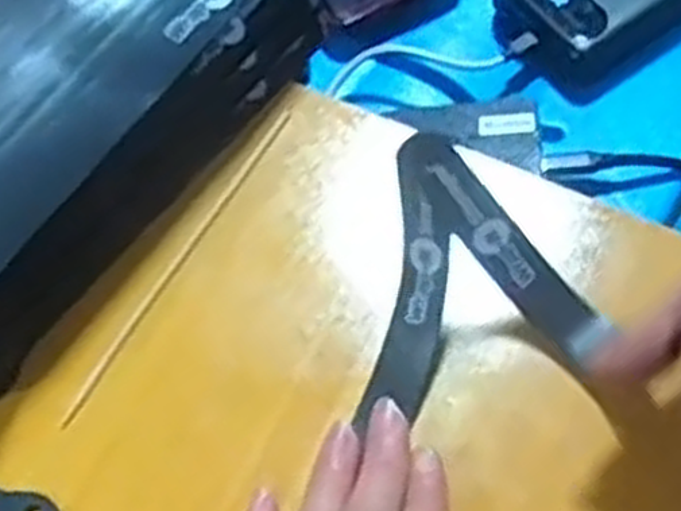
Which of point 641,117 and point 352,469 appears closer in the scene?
point 352,469

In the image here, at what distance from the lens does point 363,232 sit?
1.328ft

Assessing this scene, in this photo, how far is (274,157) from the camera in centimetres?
43.0

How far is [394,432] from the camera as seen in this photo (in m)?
0.35

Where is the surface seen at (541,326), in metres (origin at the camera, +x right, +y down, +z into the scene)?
(0.070, 0.025, 0.369)

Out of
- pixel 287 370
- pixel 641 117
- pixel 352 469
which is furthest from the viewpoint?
pixel 641 117

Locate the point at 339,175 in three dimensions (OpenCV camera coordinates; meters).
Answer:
(0.000, -0.030, 0.419)

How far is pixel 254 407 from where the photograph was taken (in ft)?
1.25

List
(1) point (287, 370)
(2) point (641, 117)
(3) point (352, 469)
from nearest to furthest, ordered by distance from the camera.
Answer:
(3) point (352, 469) → (1) point (287, 370) → (2) point (641, 117)

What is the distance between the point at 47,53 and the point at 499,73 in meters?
0.24

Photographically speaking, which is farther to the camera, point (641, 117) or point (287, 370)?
point (641, 117)

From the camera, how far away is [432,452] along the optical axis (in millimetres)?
350

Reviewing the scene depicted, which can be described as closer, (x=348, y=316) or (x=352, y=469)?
(x=352, y=469)

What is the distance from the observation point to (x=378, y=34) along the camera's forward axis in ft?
1.91

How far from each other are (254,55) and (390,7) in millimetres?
168

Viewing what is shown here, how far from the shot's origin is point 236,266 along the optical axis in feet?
1.35

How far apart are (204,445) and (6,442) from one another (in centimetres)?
6.7

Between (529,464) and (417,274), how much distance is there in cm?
7.6

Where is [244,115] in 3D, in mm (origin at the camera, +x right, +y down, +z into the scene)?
(-37, -55, 443)

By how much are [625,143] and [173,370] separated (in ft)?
0.86

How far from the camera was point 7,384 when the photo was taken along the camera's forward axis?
39.2 centimetres

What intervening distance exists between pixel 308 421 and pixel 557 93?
0.25 m

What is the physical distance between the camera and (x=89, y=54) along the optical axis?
397mm
